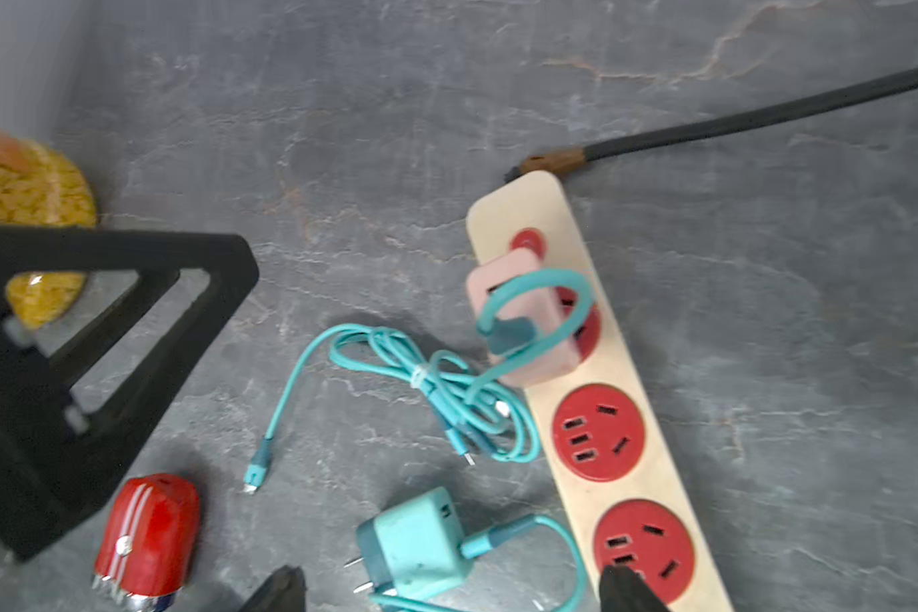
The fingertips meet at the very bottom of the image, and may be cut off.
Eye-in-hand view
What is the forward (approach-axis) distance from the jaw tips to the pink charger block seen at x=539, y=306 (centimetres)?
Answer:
It's 7.3 centimetres.
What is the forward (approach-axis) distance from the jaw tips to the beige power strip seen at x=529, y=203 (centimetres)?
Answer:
It's 14.5 centimetres.
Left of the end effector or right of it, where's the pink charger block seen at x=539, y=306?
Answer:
I'm going with right.
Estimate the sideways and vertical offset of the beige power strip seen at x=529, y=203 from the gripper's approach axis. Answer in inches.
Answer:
The alignment correction needed for the beige power strip seen at x=529, y=203 in the end effector's frame is 1.3 inches to the right and 1.8 inches up.
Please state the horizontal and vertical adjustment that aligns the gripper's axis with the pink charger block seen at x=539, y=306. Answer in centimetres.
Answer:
Move 2.7 centimetres to the right and 3.0 centimetres up.
